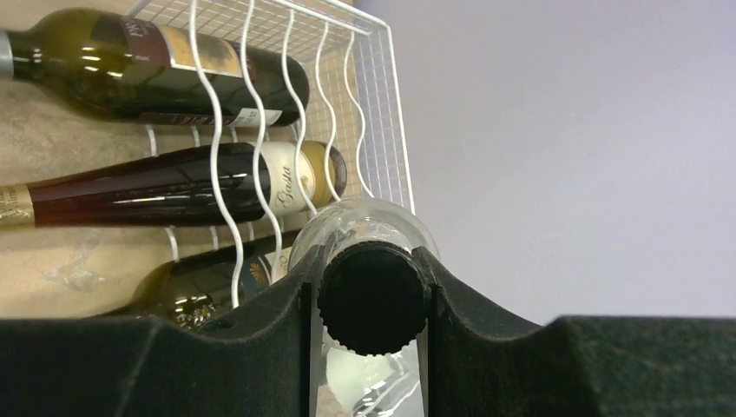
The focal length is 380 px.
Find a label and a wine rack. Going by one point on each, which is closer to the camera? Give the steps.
Label: pixel (16, 206), depth ≈ 22.2 cm
Wine rack: pixel (318, 30), depth ≈ 34.8 cm
Compare the depths: 22.2 < 34.8
Closer: label
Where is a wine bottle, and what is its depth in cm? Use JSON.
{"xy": [108, 61], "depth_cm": 24.0}
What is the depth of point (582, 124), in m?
0.43
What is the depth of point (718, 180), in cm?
35.7
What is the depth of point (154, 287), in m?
0.28
